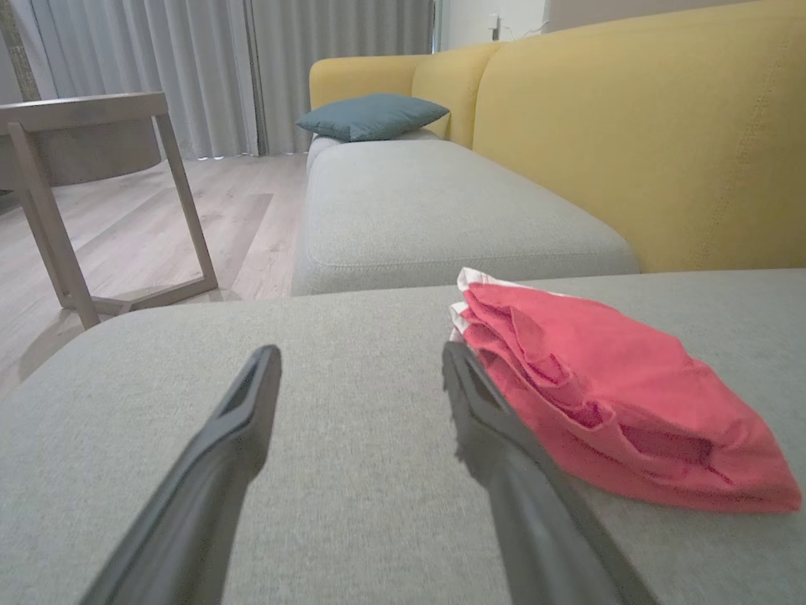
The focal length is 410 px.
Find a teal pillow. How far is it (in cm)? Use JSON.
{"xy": [377, 116], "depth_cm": 158.3}
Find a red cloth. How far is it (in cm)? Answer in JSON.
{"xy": [634, 414], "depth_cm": 19.7}
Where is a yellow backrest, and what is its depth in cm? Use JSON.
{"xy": [701, 120], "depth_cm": 56.3}
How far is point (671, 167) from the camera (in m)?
0.623
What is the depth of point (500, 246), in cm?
63.6
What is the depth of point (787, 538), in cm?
19.4
